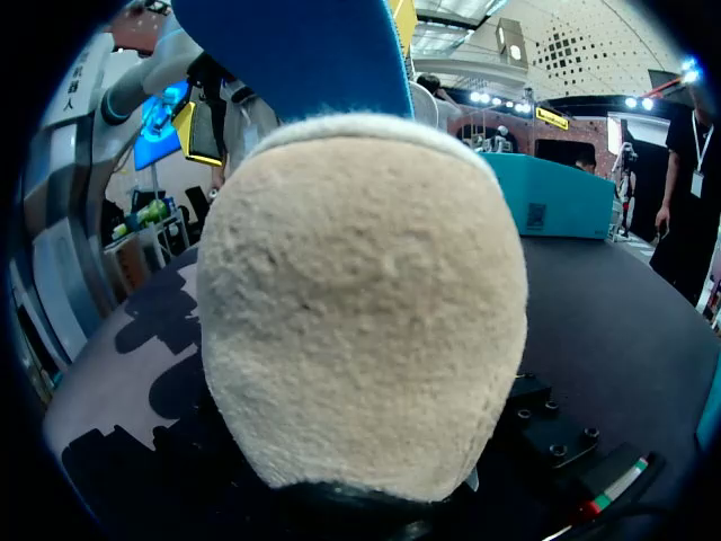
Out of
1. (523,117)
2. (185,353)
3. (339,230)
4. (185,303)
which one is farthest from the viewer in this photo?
(523,117)

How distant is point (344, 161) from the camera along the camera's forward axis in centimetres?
4.2

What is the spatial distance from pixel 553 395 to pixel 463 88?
7.19 metres

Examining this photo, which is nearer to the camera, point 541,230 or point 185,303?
point 185,303

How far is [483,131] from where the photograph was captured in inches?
195.54

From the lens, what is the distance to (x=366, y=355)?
1.66 inches

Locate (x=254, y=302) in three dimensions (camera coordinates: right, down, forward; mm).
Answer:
(-25, 5, 43)

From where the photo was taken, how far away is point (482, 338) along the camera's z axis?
0.05m

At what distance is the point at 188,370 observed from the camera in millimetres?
128

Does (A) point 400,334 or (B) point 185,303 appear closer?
(A) point 400,334

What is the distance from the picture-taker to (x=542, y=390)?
6.2cm

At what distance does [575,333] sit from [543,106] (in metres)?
6.73

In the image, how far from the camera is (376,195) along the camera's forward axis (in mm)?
41

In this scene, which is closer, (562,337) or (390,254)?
(390,254)

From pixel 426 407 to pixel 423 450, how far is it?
0.01 m

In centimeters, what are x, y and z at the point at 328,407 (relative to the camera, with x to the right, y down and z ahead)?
(-1.0, 2.6, 4.2)

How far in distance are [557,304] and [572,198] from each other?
0.29 metres

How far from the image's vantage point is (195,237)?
1.68 m

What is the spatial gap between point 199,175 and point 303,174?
3.17m

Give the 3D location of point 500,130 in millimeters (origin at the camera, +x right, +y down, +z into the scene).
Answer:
(2420, -2874, 3519)

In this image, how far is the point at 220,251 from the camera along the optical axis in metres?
0.04

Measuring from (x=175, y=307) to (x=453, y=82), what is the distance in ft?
23.75

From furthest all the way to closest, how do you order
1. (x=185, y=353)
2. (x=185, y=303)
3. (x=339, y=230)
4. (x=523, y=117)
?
(x=523, y=117), (x=185, y=303), (x=185, y=353), (x=339, y=230)
